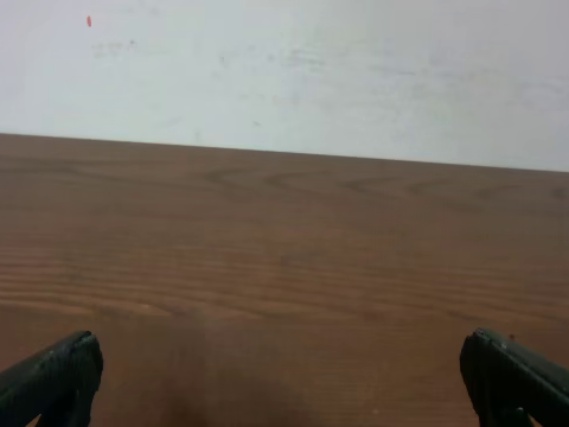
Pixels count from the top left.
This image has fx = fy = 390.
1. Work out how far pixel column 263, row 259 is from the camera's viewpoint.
38.7 centimeters.
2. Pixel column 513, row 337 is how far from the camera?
33.0 centimeters.
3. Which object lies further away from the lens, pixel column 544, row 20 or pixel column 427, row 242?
Pixel column 544, row 20.
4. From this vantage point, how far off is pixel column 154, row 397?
25.2 centimeters.
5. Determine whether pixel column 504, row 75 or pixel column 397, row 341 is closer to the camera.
Pixel column 397, row 341.
